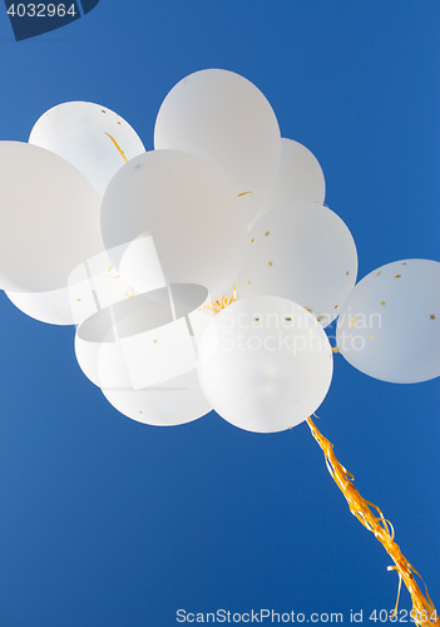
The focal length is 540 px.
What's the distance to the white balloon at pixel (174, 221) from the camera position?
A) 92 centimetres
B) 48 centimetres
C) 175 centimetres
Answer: A)
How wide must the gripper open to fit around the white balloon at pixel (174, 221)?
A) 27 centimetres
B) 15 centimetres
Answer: A)
